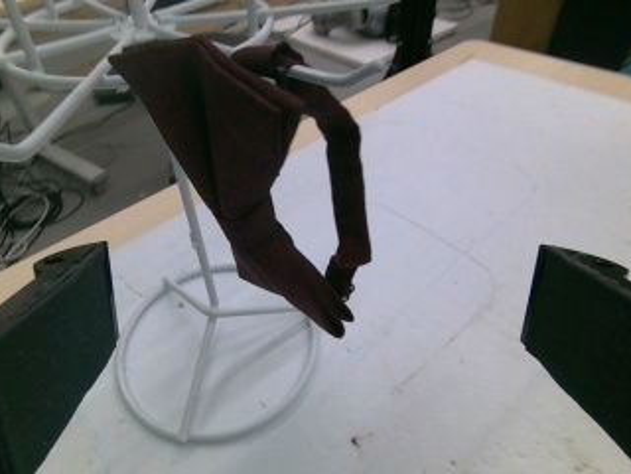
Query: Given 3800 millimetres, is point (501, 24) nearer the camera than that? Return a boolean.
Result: true
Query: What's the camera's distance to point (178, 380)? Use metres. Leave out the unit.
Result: 0.270
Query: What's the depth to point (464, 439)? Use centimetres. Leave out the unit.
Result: 24.4
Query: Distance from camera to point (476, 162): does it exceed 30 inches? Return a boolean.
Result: false
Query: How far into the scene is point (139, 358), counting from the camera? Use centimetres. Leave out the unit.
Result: 28.2
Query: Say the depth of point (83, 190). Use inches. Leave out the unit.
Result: 59.4
